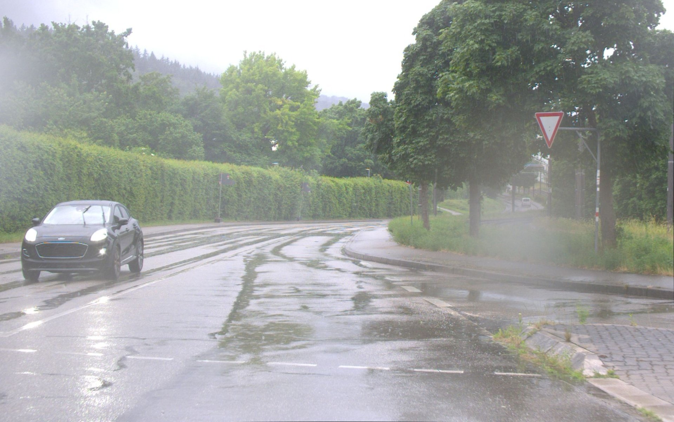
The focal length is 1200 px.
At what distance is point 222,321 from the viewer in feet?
49.5

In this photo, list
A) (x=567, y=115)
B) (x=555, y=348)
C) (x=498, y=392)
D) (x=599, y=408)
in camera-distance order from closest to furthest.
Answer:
(x=599, y=408) < (x=498, y=392) < (x=555, y=348) < (x=567, y=115)

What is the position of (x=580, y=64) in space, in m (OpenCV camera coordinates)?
(5.35, -3.07, 26.18)

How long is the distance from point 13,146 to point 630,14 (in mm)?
24953

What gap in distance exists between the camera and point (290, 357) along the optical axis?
38.0 ft

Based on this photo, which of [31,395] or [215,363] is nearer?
[31,395]

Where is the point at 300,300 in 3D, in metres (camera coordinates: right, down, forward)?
(-0.52, 1.42, 18.44)

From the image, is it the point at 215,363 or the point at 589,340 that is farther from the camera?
the point at 589,340

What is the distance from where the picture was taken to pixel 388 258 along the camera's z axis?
32144 millimetres

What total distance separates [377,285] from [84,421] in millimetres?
13913

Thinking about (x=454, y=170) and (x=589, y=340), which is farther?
(x=454, y=170)

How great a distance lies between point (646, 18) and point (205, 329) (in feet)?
49.9

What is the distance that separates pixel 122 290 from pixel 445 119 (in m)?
19.3

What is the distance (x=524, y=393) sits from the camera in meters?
9.69

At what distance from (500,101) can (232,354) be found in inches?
602

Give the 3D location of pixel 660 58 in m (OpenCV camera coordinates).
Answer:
(7.16, -3.22, 26.43)

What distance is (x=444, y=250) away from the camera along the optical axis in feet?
110

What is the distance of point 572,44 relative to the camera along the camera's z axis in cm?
2583

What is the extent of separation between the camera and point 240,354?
11614mm

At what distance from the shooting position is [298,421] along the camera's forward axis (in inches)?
328

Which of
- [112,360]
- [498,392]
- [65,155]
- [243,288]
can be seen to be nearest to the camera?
[498,392]

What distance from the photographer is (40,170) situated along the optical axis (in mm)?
46723

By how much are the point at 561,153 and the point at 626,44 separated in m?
3.09
